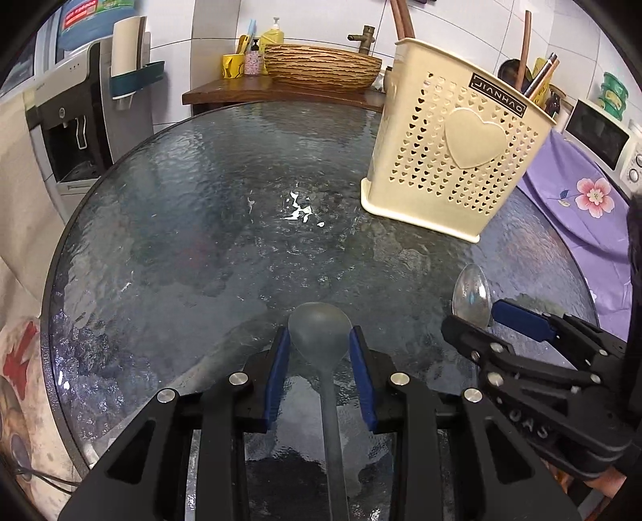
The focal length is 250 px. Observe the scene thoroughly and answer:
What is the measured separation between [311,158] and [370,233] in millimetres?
136

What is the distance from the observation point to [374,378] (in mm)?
82

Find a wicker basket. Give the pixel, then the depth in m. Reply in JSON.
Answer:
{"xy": [321, 66], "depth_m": 0.498}

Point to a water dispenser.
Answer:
[72, 132]

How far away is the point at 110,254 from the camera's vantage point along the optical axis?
0.14m

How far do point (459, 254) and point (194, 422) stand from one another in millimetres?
234

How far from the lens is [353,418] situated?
0.11 m

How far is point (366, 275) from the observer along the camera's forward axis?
6.73 inches

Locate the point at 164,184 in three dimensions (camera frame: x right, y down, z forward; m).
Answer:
(-0.161, -0.088, 0.206)

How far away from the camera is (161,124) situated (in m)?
0.61

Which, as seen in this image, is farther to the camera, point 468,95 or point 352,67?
point 352,67

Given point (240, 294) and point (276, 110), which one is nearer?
point (240, 294)

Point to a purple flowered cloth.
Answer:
[581, 200]

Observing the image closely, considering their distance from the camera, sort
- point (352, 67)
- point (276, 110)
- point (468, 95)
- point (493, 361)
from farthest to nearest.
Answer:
1. point (352, 67)
2. point (276, 110)
3. point (468, 95)
4. point (493, 361)

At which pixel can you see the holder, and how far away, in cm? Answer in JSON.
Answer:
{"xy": [453, 160], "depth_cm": 16.0}

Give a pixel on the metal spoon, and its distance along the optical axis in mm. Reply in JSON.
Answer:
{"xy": [469, 292], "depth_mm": 156}

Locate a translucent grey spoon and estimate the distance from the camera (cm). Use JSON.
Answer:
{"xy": [318, 332], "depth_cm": 13.5}

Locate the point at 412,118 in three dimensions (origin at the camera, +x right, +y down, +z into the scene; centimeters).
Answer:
(6.5, -10.8, 14.3)

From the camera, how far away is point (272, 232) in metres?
0.18

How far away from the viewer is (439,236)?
0.22m

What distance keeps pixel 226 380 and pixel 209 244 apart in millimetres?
117

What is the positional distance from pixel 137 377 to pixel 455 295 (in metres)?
0.21

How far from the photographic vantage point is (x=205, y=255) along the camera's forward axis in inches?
6.28
